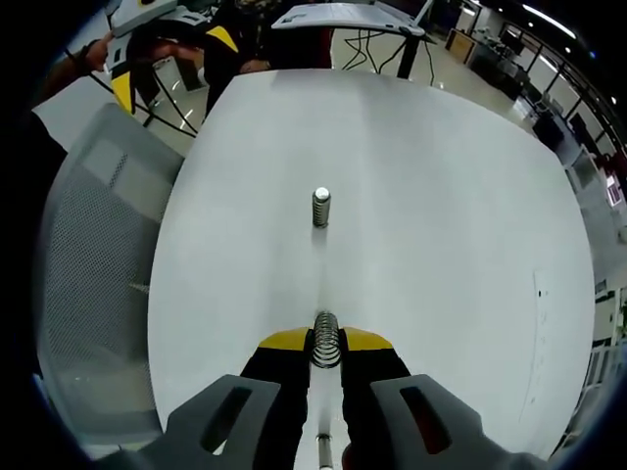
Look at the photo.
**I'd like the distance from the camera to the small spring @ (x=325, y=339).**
11.1 cm

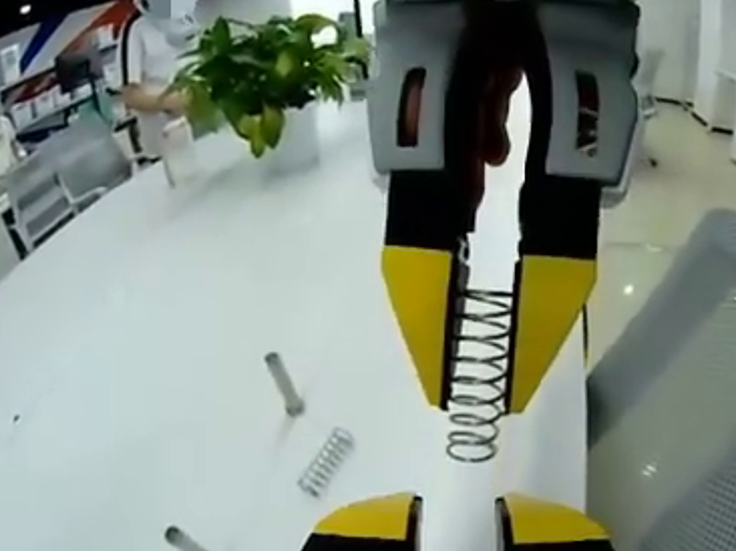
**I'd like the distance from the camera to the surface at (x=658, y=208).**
207.8 cm

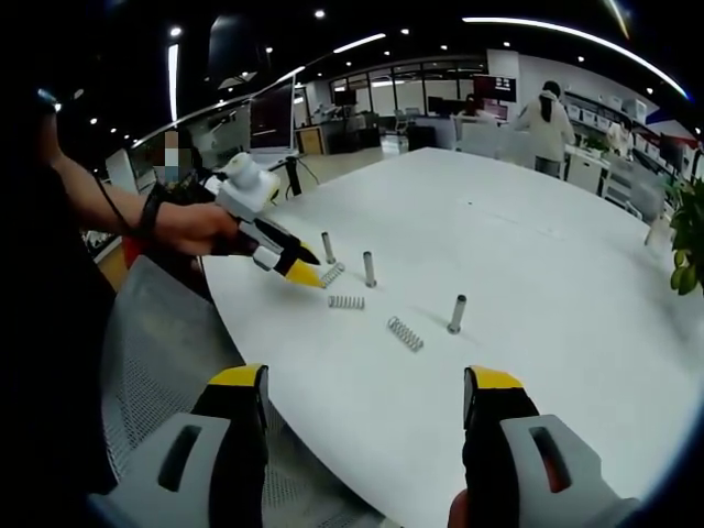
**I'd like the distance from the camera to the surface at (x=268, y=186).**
26.0 cm

